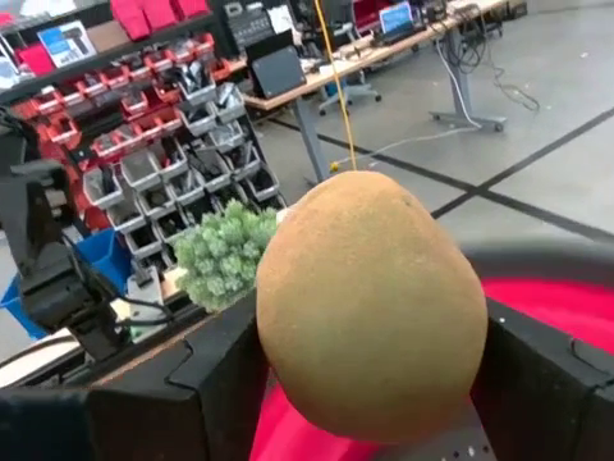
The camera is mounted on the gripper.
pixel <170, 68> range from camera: 1.925 meters
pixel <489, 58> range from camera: 4.117 meters
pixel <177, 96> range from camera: 1.969 meters
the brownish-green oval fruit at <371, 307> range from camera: 0.070 meters
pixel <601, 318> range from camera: 0.154 meters
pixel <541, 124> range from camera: 2.599 meters
